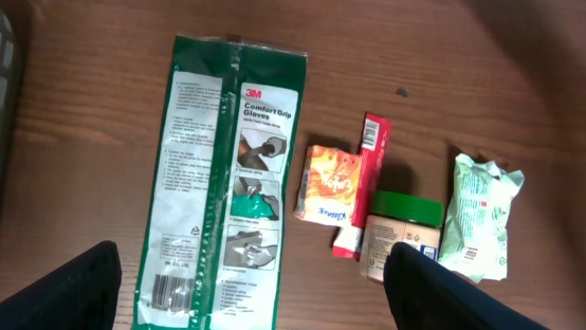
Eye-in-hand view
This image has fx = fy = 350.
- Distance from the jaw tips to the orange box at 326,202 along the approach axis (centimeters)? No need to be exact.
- About 20 cm, forward only.
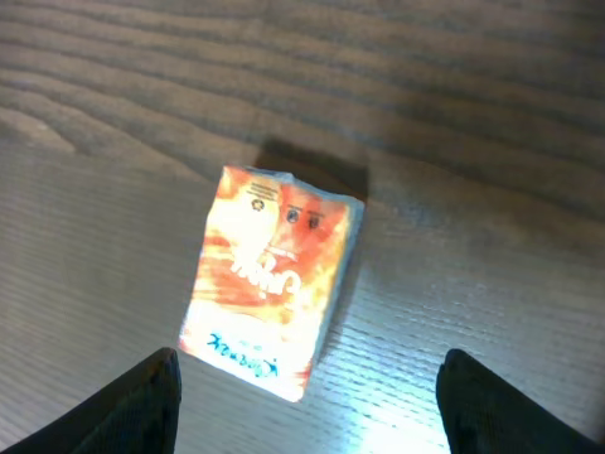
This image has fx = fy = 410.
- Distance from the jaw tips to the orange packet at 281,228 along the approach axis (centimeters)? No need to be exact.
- About 5 cm, forward only.
